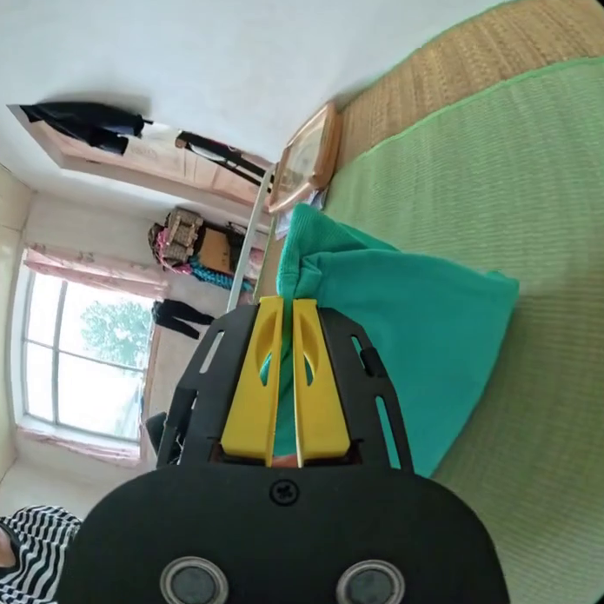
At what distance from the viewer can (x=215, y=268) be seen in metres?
2.577

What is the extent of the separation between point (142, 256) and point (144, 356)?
1.441 m

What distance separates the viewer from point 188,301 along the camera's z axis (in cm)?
303.6

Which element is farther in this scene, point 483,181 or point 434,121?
point 434,121

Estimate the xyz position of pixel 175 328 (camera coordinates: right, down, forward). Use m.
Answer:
(-1.665, 0.348, 2.954)

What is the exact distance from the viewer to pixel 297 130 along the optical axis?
3.048 feet

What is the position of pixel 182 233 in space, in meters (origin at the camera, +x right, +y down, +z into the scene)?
(-1.193, -0.688, 2.201)

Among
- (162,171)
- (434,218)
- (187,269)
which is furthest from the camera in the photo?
(187,269)

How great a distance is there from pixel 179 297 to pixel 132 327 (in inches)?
33.48

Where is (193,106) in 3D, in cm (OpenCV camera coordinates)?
(-48.0, -89.5, 82.9)

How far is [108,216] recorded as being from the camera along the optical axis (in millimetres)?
2407

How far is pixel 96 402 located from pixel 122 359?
2.968ft

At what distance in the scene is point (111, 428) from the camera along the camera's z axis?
9.218 ft

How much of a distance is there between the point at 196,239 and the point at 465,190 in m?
2.574

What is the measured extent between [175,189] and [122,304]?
1913 millimetres

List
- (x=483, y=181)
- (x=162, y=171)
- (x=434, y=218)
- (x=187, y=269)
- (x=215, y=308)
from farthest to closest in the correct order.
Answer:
(x=215, y=308), (x=187, y=269), (x=162, y=171), (x=434, y=218), (x=483, y=181)

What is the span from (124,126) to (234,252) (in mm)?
1826

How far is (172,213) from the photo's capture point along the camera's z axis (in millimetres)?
2183

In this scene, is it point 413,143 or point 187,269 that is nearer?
point 413,143

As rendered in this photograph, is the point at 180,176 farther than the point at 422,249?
Yes

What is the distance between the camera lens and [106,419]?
2778mm

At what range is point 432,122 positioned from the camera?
15.42 inches

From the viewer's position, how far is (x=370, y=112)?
0.590m
